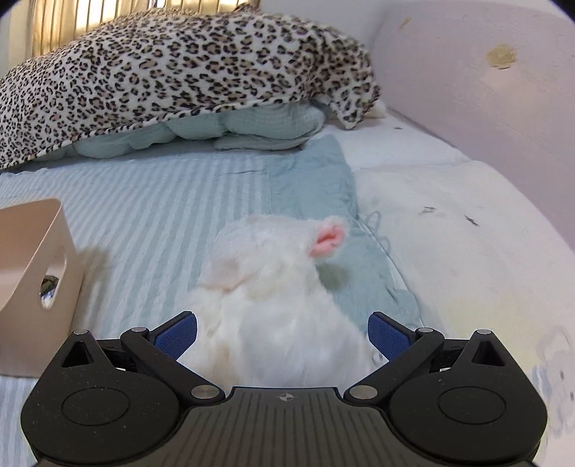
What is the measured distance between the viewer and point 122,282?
0.301m

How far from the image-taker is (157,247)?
0.357 m

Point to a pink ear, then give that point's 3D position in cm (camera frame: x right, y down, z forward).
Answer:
(329,242), at (4.0, -0.9, 24.4)

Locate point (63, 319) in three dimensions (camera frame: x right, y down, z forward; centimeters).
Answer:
(-24.6, 7.5, 21.5)

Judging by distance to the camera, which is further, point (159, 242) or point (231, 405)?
point (159, 242)

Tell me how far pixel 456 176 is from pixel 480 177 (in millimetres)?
68

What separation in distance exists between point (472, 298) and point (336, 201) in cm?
28.4

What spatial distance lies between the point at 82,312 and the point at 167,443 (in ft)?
1.037

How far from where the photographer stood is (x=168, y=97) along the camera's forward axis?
48.8 cm

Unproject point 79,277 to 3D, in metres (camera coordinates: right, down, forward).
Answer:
(-0.268, 0.034, 0.273)

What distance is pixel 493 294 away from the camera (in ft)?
0.834

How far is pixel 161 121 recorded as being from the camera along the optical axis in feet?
1.708

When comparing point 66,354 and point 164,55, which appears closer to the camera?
point 66,354

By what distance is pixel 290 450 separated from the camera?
0.134ft

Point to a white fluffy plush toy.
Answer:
(273,287)

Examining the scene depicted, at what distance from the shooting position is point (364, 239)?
16.25 inches

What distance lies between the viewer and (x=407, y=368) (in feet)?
0.218

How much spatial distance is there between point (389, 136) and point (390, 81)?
1.689 ft

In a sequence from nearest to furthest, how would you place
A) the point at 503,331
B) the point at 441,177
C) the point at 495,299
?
the point at 503,331 → the point at 495,299 → the point at 441,177

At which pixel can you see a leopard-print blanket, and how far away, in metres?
[179,68], 0.453 metres
